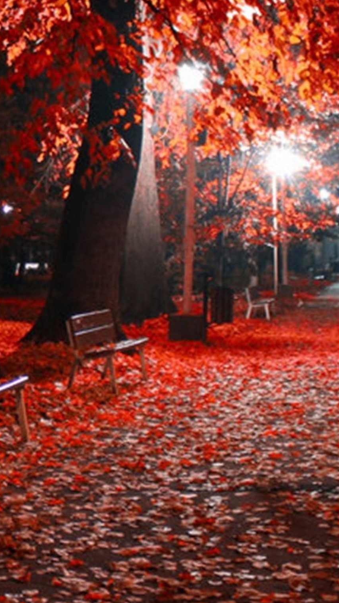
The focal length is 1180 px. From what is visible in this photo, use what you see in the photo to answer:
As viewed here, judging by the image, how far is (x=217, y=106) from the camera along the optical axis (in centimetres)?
1352

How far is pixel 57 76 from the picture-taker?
11.9 m

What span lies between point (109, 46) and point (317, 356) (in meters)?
9.01

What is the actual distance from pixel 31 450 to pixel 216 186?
26519mm

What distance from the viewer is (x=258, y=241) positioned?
3460 cm

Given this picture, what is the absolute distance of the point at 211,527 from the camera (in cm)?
782

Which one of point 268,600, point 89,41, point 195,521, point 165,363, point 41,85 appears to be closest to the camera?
point 268,600

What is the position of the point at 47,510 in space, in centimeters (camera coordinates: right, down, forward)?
(-84, 144, 822)

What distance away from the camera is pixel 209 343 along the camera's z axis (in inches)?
862

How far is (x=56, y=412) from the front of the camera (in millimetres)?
12575

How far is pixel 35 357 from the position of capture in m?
16.4

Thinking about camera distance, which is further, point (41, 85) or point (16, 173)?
point (41, 85)

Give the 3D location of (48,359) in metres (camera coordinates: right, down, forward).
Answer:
(-1.67, 0.79, 16.26)

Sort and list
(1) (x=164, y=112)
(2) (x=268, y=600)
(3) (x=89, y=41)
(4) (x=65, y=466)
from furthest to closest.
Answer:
(1) (x=164, y=112), (3) (x=89, y=41), (4) (x=65, y=466), (2) (x=268, y=600)

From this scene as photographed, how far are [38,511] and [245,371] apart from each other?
30.5 feet

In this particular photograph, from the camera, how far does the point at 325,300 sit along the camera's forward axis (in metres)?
41.6

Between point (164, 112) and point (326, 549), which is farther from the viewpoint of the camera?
point (164, 112)

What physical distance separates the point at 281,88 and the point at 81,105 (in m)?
8.40

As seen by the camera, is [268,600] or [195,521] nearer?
[268,600]

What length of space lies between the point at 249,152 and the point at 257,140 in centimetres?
472

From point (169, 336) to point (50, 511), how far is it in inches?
541

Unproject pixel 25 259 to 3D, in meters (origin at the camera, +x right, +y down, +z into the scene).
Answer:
(-5.82, -1.70, 47.43)

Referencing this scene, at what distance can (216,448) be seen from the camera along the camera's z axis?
423 inches
